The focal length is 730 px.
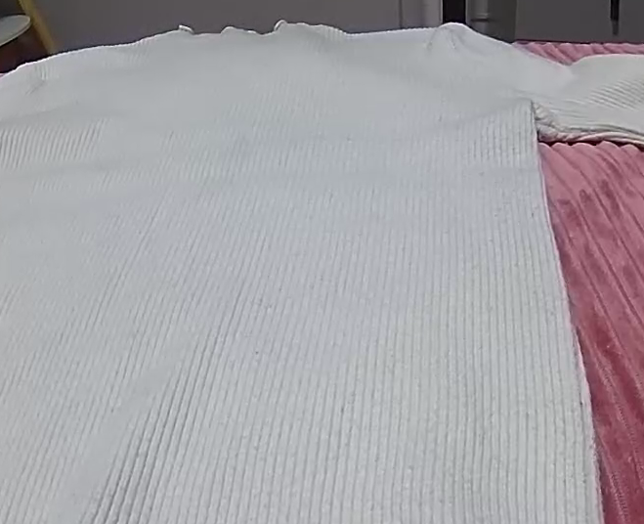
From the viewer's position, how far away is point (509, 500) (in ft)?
0.700

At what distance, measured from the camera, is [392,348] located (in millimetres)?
273

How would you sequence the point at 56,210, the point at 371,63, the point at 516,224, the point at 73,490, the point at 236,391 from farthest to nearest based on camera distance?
1. the point at 371,63
2. the point at 56,210
3. the point at 516,224
4. the point at 236,391
5. the point at 73,490

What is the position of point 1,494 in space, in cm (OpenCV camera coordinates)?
(-11.5, 7.8, 23.3)

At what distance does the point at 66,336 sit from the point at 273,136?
0.178 metres

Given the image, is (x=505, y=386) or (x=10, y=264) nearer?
(x=505, y=386)

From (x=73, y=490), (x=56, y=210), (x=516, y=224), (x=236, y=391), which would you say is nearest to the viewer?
(x=73, y=490)

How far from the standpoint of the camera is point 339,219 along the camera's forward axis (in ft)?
1.130

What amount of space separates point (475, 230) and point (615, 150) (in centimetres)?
12.5

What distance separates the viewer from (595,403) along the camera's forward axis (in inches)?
9.70

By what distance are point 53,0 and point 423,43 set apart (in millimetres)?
1632

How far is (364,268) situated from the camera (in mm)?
313

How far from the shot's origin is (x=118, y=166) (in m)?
0.414

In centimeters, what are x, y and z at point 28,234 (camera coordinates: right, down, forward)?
(-15.4, -1.9, 36.5)

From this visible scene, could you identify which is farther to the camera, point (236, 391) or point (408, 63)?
point (408, 63)

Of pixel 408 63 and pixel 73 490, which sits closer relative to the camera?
pixel 73 490

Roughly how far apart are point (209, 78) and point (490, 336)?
31.2 centimetres

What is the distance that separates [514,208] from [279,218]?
111mm

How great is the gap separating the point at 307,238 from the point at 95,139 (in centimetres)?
18.9

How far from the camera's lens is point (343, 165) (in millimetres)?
385

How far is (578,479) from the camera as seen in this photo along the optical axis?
0.713 feet

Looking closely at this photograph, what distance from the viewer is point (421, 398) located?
0.826 ft

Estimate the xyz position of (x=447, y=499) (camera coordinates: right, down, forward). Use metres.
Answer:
(0.039, 0.073, 0.216)
